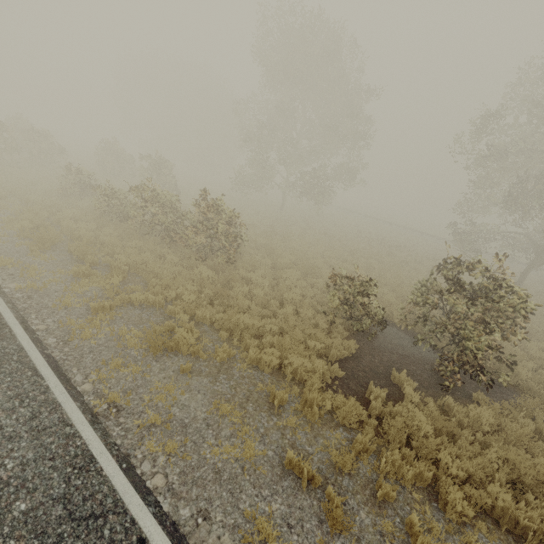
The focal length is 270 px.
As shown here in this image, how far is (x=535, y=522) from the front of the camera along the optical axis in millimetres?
4543

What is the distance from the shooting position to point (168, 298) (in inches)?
338

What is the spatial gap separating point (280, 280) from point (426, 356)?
20.5ft

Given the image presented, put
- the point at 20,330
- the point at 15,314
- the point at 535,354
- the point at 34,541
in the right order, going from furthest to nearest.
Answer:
the point at 535,354
the point at 15,314
the point at 20,330
the point at 34,541

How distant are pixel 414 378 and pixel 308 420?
425 cm

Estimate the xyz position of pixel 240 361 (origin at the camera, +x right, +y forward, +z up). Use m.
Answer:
(-0.77, 6.76, -2.23)

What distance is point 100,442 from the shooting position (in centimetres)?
420

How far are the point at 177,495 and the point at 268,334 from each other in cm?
447

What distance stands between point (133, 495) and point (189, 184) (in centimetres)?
3385

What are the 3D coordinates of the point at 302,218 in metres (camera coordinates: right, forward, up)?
(3.03, 27.28, 5.33)

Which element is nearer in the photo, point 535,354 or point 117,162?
point 535,354

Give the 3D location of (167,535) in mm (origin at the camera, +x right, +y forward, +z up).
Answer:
(-1307, 3387, -3286)

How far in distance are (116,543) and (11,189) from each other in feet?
61.4

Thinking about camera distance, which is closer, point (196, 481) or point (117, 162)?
point (196, 481)

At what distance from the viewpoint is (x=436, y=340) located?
10492 mm

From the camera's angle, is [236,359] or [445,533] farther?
[236,359]

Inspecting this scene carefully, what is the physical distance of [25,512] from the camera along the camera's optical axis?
10.6ft

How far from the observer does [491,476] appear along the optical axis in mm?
5383

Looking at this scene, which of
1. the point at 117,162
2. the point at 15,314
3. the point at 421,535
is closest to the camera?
the point at 421,535

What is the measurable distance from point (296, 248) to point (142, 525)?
1485cm

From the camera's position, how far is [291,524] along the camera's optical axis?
3900 millimetres
